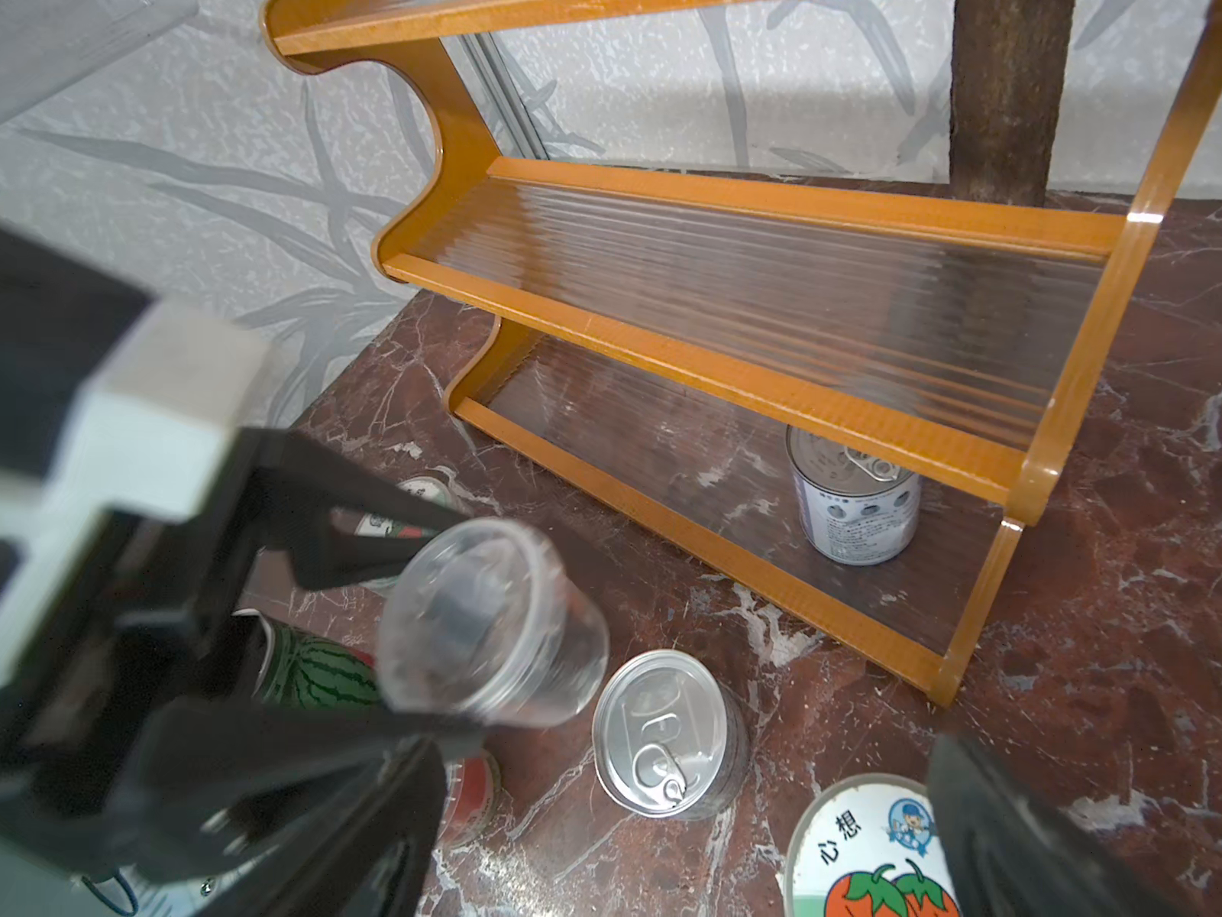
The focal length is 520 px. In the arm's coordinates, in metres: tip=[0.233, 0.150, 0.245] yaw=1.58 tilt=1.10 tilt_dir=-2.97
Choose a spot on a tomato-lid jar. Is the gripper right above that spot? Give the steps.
Tomato-lid jar: at (864, 858)
Spot straight below the gripper: (796, 812)
Offset right in the image ≈ 0.024 m
Offset up in the image ≈ -0.015 m
Image right, in the arm's axes = (cos(yaw), sin(yaw)) = (cos(1.58), sin(1.58)) = (-0.009, 1.000)
Image up, in the arm's axes = (-sin(yaw), cos(yaw)) = (-1.000, -0.009)
Move = offset right × image right + offset up × image up = 0.024 × (-0.009, 1.000) + (-0.015) × (-1.000, -0.009) = (0.015, 0.024) m
Goal = tip + move = (0.233, 0.150) + (0.015, 0.024) = (0.248, 0.174) m
Distance to move = √(0.015² + 0.024²) = 0.028 m
Lined up (within 0.02 m)? 0.028 ≥ 0.02, so no
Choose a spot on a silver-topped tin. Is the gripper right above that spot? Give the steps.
Silver-topped tin: at (667, 734)
Spot straight below the gripper: (796, 812)
Offset right in the image ≈ -0.068 m
Offset up in the image ≈ 0.034 m
Image right, in the arm's axes = (cos(yaw), sin(yaw)) = (cos(1.58), sin(1.58)) = (-0.009, 1.000)
Image up, in the arm's axes = (-sin(yaw), cos(yaw)) = (-1.000, -0.009)
Move = offset right × image right + offset up × image up = -0.068 × (-0.009, 1.000) + 0.034 × (-1.000, -0.009) = (-0.033, -0.068) m
Goal = tip + move = (0.233, 0.150) + (-0.033, -0.068) = (0.200, 0.082) m
Distance to move = √((-0.033)² + (-0.068)²) = 0.076 m
Lined up (within 0.02 m)? 0.076 ≥ 0.02, so no
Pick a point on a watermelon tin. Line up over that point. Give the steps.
Watermelon tin: at (318, 674)
Spot straight below the gripper: (796, 812)
Offset right in the image ≈ -0.294 m
Offset up in the image ≈ 0.072 m
Image right, in the arm's axes = (cos(yaw), sin(yaw)) = (cos(1.58), sin(1.58)) = (-0.009, 1.000)
Image up, in the arm's axes = (-sin(yaw), cos(yaw)) = (-1.000, -0.009)
Move = offset right × image right + offset up × image up = -0.294 × (-0.009, 1.000) + 0.072 × (-1.000, -0.009) = (-0.069, -0.295) m
Goal = tip + move = (0.233, 0.150) + (-0.069, -0.295) = (0.164, -0.145) m
Distance to move = √((-0.069)² + (-0.295)²) = 0.303 m
Lined up before the move (within 0.02 m)? 0.303 ≥ 0.02, so no
